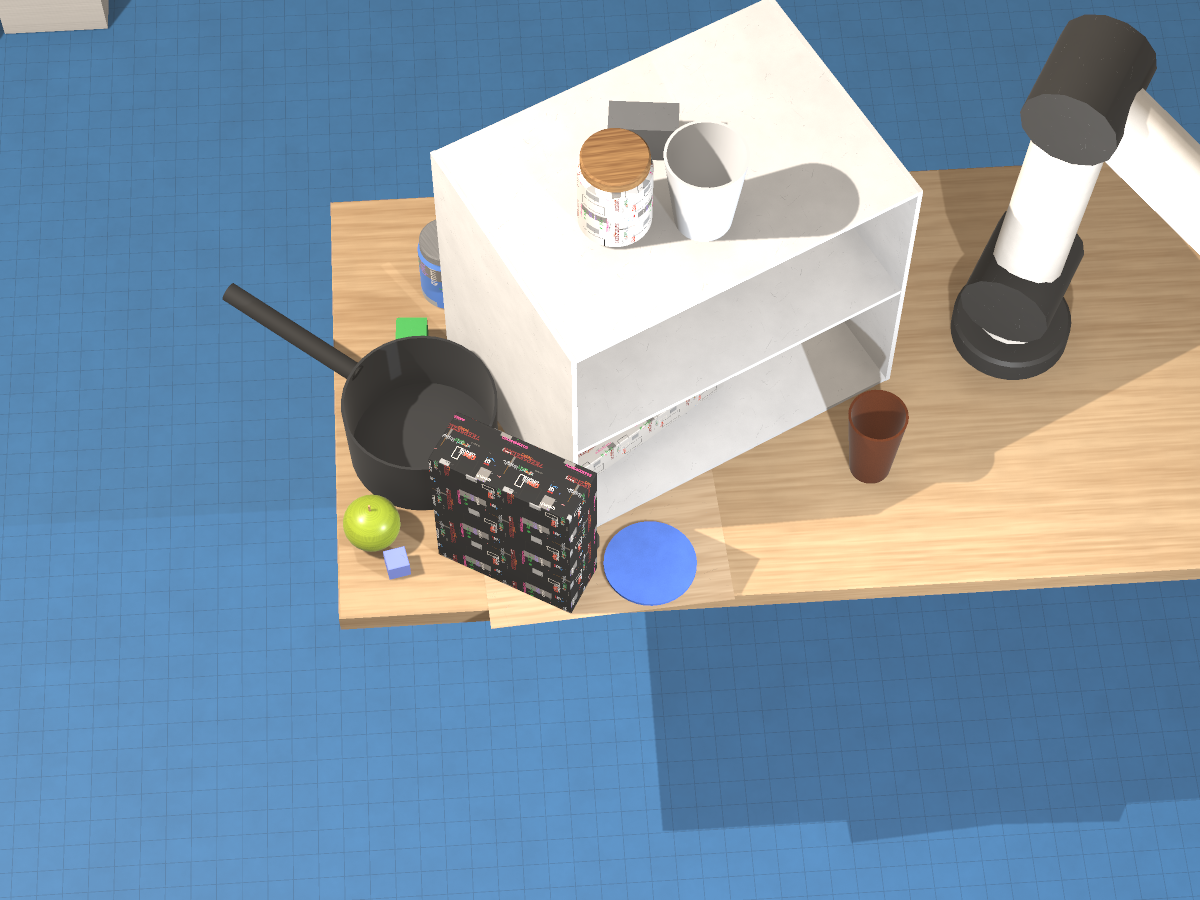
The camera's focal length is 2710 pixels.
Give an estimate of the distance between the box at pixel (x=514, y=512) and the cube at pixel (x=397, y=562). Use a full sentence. Taking depth into account, the box at pixel (x=514, y=512) and the cube at pixel (x=397, y=562) are 0.20 m apart.
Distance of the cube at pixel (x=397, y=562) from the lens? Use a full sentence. The estimated depth of the cube at pixel (x=397, y=562) from the camera is 2.93 m.
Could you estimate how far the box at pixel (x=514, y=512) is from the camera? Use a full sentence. The box at pixel (x=514, y=512) is at a depth of 2.78 m.
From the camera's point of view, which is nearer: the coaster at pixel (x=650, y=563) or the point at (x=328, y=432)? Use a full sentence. Of the point at (x=328, y=432) and the coaster at pixel (x=650, y=563), the one nearer the lens is the coaster at pixel (x=650, y=563).
